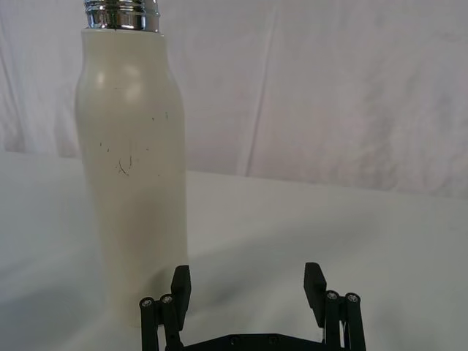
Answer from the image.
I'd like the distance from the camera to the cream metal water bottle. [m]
0.156

